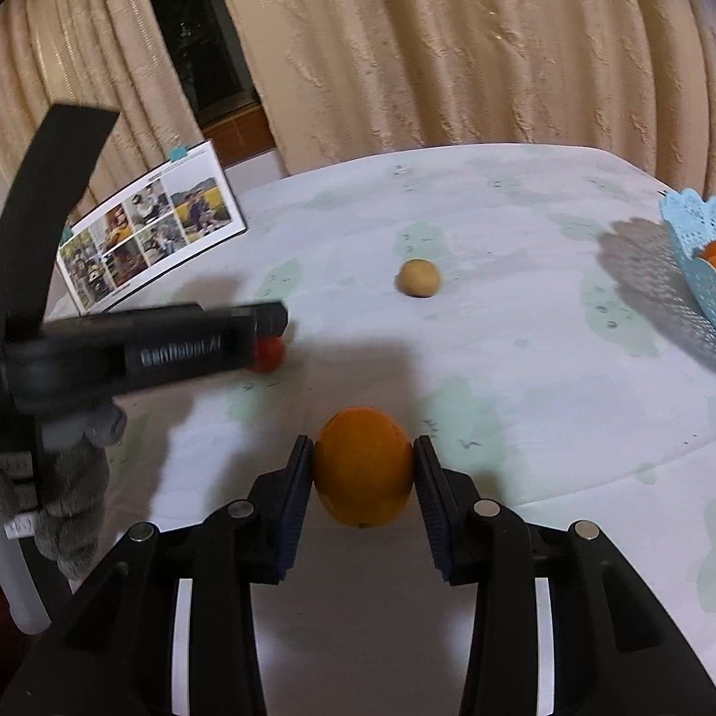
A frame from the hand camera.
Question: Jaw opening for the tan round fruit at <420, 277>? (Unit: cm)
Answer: 2.8

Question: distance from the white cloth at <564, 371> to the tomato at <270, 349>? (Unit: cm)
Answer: 16.3

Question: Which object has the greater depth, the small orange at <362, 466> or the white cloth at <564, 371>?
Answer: white cloth

